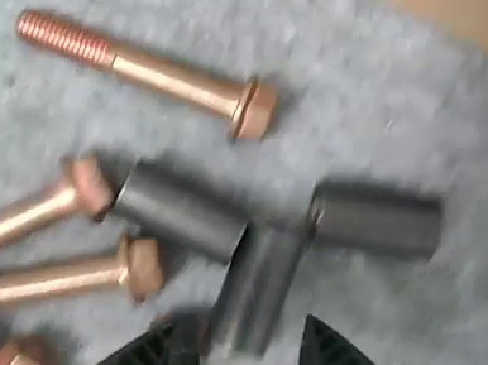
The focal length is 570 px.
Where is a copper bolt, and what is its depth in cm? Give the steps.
Location: (247, 104)
Endpoints: (39, 11), (269, 119)
Span in the image = sqrt((269 - 39)^2 + (119 - 11)^2) = 254 px
Physical span ≈ 7.1 cm
Distance = focal length * physical span / span in the image = 570 * 7.1 / 254 = 15.9 cm
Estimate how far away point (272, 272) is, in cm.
15.5
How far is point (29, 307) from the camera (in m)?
0.167
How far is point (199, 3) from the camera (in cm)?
16.6
